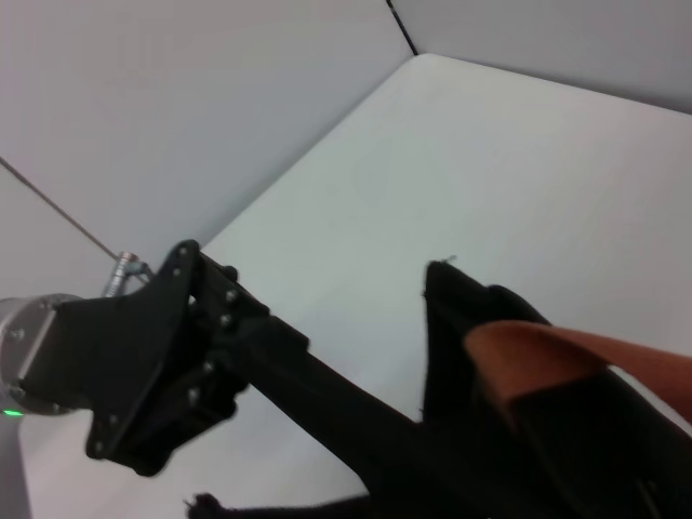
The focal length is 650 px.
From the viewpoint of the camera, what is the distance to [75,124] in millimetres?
616

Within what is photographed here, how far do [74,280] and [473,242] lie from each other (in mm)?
416

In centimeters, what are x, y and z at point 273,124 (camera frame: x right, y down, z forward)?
(-8.8, -15.1, 72.3)

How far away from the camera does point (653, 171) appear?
461 millimetres

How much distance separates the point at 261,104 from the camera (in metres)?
0.707

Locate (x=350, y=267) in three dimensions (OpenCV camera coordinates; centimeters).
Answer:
(-0.2, 0.5, 55.9)

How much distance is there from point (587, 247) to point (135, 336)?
13.09 inches

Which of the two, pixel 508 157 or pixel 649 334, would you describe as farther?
pixel 508 157

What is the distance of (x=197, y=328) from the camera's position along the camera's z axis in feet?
0.656

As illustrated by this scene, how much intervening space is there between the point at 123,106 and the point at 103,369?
0.477m

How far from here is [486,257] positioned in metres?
0.487

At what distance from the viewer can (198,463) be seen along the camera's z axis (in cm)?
50.7

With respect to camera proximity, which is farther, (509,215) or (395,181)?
(395,181)

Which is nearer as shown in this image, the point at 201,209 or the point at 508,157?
the point at 508,157

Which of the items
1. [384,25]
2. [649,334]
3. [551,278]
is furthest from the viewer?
[384,25]

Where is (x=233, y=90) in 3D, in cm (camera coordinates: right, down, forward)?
(-12.5, -17.8, 68.4)

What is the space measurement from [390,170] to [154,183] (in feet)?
0.811

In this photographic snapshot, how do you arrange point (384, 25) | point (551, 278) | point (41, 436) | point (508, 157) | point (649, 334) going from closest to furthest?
point (649, 334)
point (551, 278)
point (508, 157)
point (41, 436)
point (384, 25)

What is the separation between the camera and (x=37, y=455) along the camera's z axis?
2.019ft

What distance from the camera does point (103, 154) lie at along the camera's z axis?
0.640 m

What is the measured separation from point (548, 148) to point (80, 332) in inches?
16.20

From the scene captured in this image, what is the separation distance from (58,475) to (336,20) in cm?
52.8

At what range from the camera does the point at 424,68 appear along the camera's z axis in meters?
0.716
